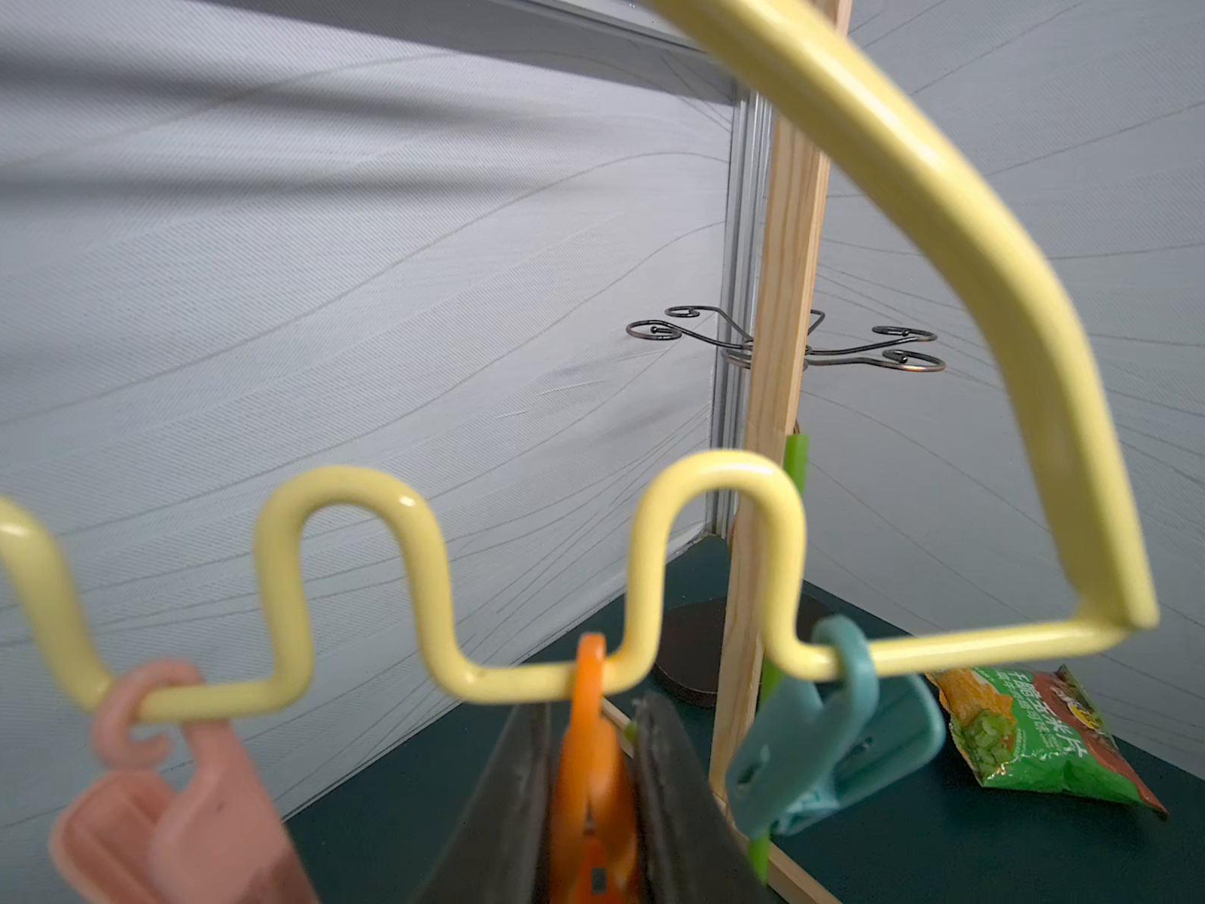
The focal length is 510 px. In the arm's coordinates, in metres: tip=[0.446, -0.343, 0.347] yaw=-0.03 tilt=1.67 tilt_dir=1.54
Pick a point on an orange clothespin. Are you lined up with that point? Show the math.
Orange clothespin: at (592, 807)
Going straight down, the gripper lands at: (598, 725)
Error right in the picture ≈ 0.000 m
Error up in the picture ≈ -0.022 m
Picture right, in the arm's axes = (cos(yaw), sin(yaw)) = (cos(-0.03), sin(-0.03)) = (1.000, -0.030)
Picture up, in the arm's axes = (-sin(yaw), cos(yaw)) = (0.030, 1.000)
Move = error right * picture right + error up * picture up = 0.000 * (1.000, -0.030) + (-0.022) * (0.030, 1.000) = (-0.001, -0.022) m
New position = tip + move = (0.446, -0.343) + (-0.001, -0.022) = (0.445, -0.365) m
Length of the move = sqrt((-0.001)^2 + (-0.022)^2) = 0.022 m
Lined up (within 0.02 m)? 0.022 >= 0.02, so no
